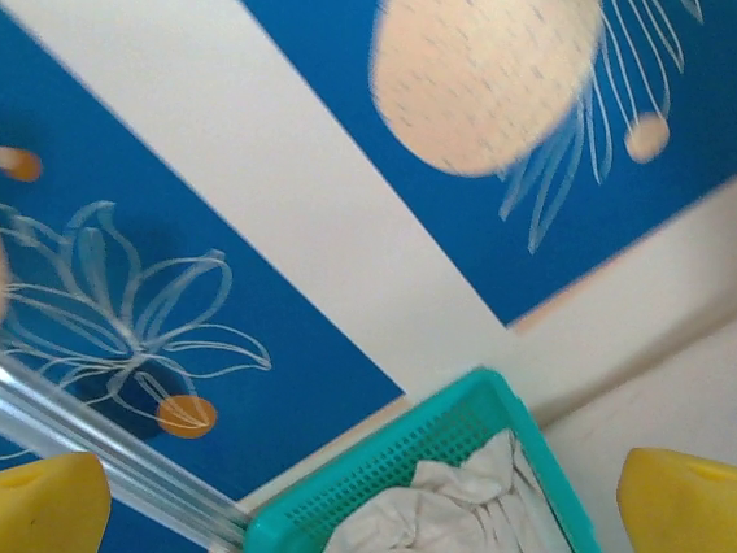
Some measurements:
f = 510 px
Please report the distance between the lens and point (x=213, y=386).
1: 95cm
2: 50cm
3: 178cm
2
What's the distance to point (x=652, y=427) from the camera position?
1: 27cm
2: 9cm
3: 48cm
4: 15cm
3
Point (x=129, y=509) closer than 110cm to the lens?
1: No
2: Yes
2
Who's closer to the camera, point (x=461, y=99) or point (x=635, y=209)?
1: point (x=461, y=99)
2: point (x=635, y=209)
1
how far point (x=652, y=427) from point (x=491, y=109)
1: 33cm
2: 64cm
1
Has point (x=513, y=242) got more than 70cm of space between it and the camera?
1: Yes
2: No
2
